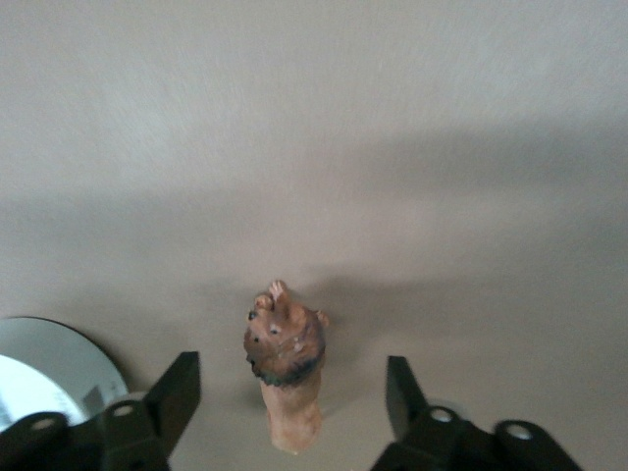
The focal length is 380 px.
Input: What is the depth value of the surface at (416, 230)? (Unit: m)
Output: 0.198 m
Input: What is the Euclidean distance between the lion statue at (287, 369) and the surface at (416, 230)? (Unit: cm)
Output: 9.7 cm
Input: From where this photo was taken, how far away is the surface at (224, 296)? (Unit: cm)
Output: 21.3 cm
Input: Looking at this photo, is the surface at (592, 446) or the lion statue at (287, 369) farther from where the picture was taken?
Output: The surface at (592, 446)
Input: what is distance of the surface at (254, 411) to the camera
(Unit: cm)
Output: 23.2 cm
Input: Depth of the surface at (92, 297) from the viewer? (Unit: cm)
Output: 21.7 cm
